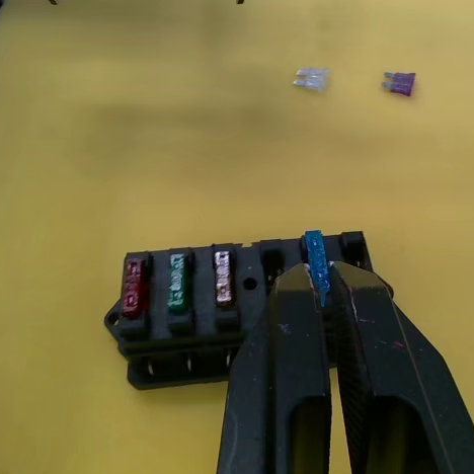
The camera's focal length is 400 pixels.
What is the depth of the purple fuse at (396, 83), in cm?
23.8
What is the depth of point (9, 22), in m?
0.255
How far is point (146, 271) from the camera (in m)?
0.141
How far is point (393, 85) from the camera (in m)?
0.233
